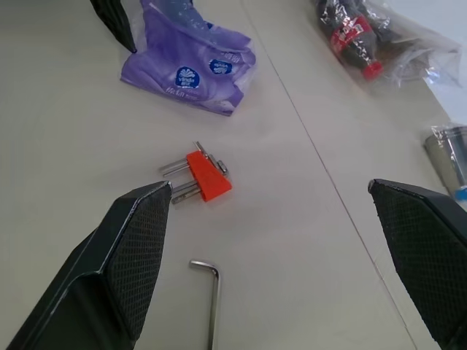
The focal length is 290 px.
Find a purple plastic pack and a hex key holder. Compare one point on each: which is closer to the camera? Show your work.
Purple plastic pack: pixel (198, 63), depth ~ 29.2 cm
Hex key holder: pixel (195, 264), depth ~ 23.4 cm
Comparison: 23.4 < 29.2
Closer: hex key holder
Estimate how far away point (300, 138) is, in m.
0.368
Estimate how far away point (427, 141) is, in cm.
45.2
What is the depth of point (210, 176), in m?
0.268
